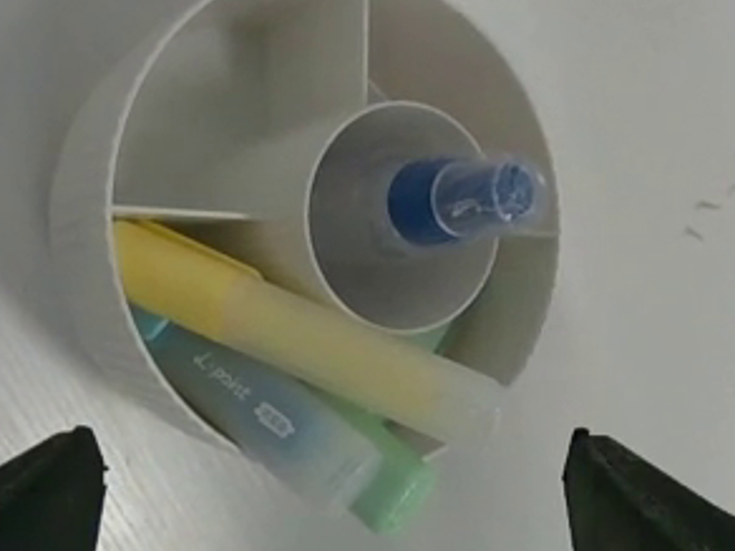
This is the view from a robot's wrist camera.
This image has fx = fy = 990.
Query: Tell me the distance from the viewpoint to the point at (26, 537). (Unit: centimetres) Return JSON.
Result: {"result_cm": 11.8}
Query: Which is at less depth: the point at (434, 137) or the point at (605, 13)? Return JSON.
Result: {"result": "point at (434, 137)"}
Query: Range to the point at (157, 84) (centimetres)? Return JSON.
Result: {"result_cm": 33.2}
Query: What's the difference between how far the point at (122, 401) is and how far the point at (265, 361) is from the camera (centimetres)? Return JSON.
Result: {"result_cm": 8.4}
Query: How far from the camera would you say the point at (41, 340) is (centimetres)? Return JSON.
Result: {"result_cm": 32.6}
